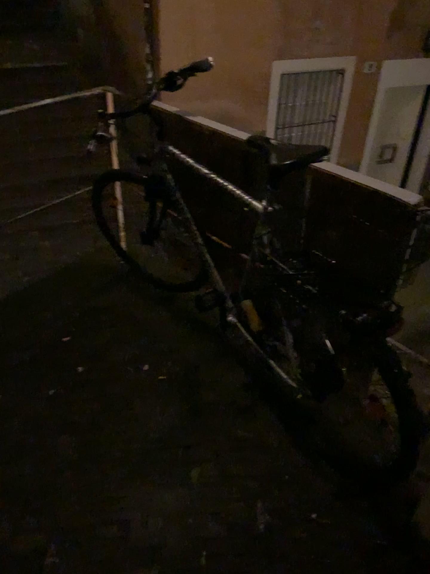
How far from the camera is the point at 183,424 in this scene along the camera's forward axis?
5.80 ft

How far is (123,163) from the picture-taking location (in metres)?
2.05

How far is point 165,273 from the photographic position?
2.44m

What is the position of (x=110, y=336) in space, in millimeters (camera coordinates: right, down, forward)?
(-472, 251, 2156)

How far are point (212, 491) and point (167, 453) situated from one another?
0.21 m

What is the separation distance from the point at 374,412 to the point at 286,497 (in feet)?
1.31

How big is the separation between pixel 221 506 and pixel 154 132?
1.32 metres

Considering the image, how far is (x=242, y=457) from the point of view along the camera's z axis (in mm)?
1649

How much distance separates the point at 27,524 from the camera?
1425mm

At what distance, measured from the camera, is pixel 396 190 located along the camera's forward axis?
1.35 meters

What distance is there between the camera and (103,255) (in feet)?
8.95

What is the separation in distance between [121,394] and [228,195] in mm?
913

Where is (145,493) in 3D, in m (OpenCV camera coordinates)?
(-0.22, 0.68, 1.52)

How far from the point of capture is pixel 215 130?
186 centimetres

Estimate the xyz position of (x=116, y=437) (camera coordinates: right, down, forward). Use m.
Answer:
(-0.35, 0.56, 1.71)

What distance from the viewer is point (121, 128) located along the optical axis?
192 centimetres
